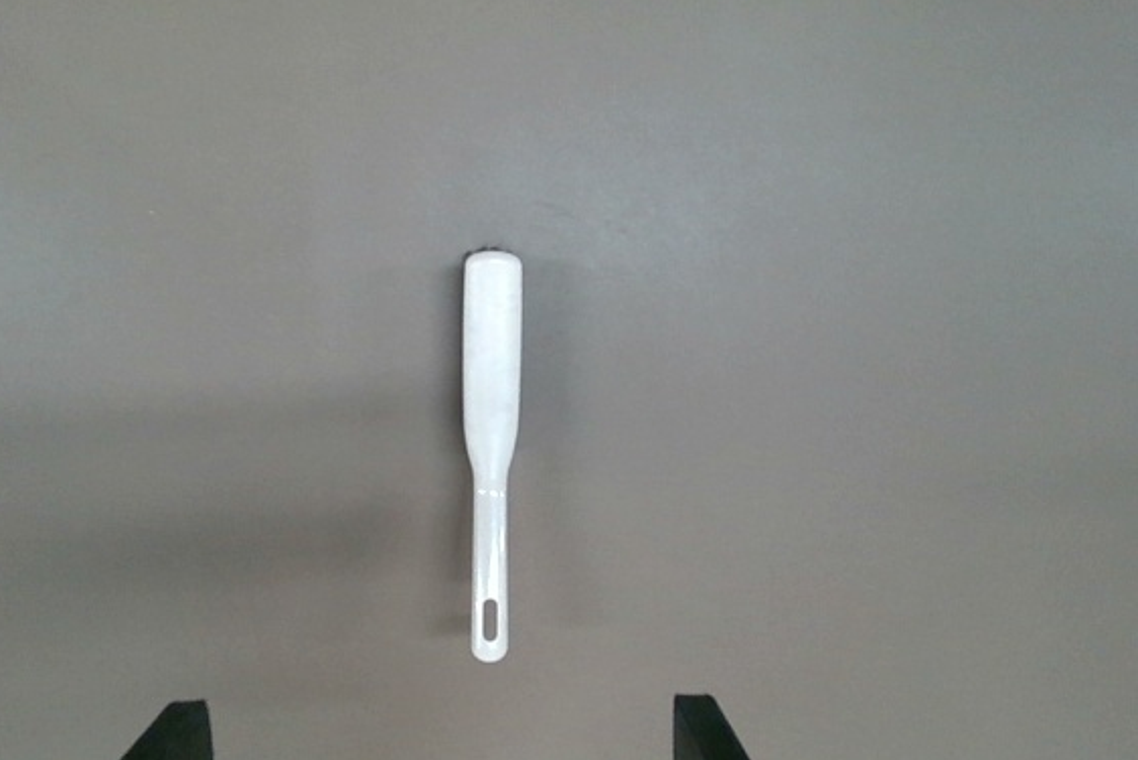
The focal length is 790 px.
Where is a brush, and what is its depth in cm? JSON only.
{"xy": [491, 424], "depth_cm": 53.6}
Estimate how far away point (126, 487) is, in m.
0.59
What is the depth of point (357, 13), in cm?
53.8
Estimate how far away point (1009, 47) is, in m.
0.55
